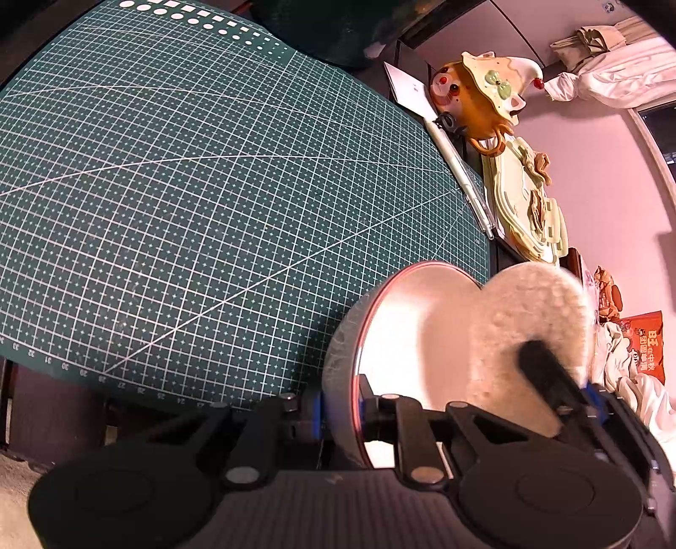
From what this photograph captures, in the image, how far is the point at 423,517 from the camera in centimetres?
5.0

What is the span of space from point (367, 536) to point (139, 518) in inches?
1.65

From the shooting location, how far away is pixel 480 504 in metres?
0.050

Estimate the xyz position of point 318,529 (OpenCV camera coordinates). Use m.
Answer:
(-0.004, 0.037, 0.047)

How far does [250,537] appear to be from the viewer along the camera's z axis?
0.043 meters

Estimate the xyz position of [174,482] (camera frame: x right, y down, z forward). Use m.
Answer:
(-0.034, 0.034, 0.053)

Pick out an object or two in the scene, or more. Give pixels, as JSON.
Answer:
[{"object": "sponge", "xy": [532, 321]}, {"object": "green cutting mat", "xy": [203, 182]}, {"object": "pale bowl", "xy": [406, 321]}]

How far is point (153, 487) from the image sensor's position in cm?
5.0

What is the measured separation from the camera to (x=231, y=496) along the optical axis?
0.052m

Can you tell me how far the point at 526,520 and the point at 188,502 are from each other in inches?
2.53

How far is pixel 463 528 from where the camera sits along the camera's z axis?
4.7 centimetres

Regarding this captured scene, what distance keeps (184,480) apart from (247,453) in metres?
0.016

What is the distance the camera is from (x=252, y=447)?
0.220 feet

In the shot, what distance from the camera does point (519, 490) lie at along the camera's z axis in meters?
0.052
